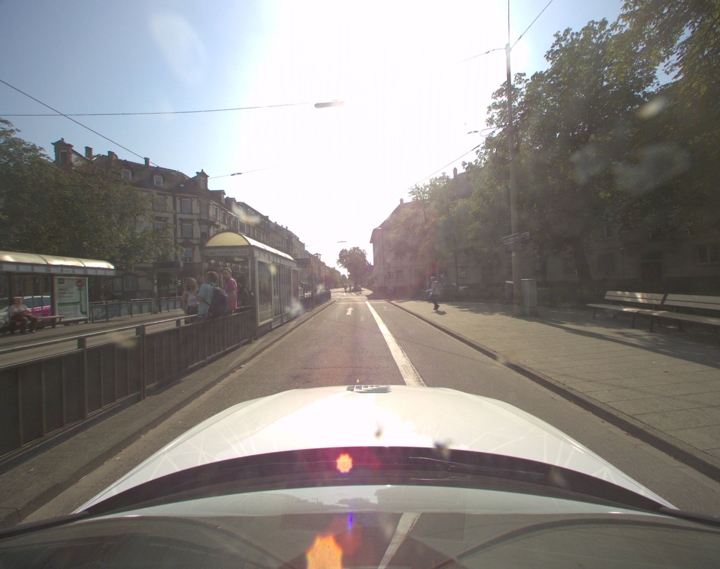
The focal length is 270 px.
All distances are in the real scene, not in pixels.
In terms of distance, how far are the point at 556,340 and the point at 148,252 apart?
31023 millimetres

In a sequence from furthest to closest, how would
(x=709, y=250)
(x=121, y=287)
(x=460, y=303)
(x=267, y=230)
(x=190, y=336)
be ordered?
(x=267, y=230)
(x=121, y=287)
(x=709, y=250)
(x=460, y=303)
(x=190, y=336)

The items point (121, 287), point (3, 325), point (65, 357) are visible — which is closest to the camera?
point (65, 357)

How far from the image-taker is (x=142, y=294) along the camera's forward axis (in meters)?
35.9

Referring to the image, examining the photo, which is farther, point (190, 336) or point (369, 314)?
point (369, 314)

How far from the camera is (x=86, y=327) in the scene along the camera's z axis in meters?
11.2

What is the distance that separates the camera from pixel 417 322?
1092cm

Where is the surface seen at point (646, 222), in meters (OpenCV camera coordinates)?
(12.06, -2.57, 11.55)

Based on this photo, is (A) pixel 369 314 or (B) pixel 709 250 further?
(B) pixel 709 250

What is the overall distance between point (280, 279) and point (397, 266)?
34.0 m

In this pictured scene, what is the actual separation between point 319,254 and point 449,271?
2352cm

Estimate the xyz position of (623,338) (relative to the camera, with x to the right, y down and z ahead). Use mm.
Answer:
(5652, 1196, 5897)

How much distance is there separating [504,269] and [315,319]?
3011cm

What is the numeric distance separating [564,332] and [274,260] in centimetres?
876

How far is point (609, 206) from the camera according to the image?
536 inches

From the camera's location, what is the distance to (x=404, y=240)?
115 feet

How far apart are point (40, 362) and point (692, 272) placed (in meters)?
36.9

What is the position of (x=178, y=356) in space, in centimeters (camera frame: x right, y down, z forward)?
(-292, 114, 421)

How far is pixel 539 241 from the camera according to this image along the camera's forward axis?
17.3m

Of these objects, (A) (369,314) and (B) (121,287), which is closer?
(A) (369,314)

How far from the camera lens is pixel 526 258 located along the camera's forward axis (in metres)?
32.6

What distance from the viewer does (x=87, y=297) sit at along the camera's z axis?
12331mm

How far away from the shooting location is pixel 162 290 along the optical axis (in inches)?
1478
